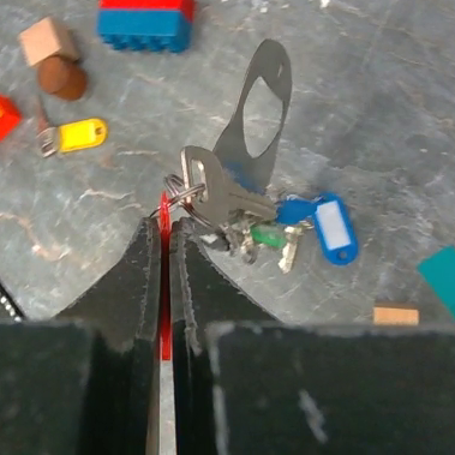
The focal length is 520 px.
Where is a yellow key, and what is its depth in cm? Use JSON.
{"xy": [81, 136], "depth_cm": 40.9}
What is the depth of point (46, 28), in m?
0.398
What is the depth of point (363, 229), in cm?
34.0
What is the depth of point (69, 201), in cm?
41.3
